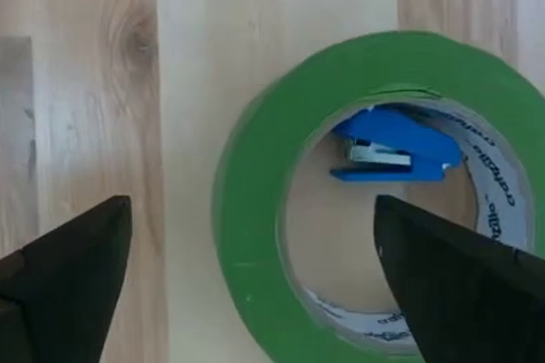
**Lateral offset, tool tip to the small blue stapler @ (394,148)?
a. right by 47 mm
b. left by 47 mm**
a.

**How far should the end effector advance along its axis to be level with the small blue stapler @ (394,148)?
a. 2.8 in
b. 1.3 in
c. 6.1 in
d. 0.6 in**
b.

